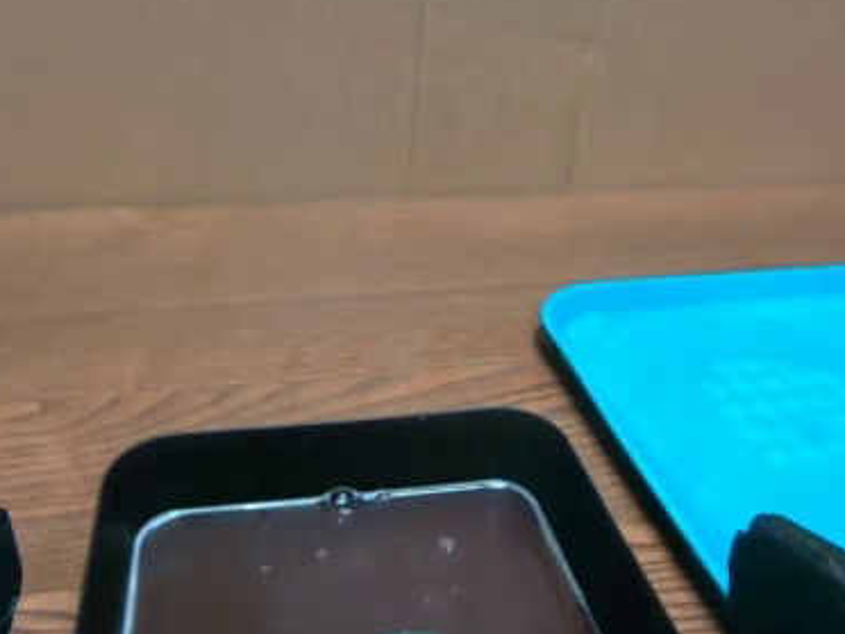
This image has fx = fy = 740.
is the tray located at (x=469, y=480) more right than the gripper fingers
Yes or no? Yes
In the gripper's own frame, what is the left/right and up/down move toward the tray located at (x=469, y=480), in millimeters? 42 millimeters right and 156 millimeters down
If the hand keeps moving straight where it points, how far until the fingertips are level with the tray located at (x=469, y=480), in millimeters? Approximately 193 millimeters
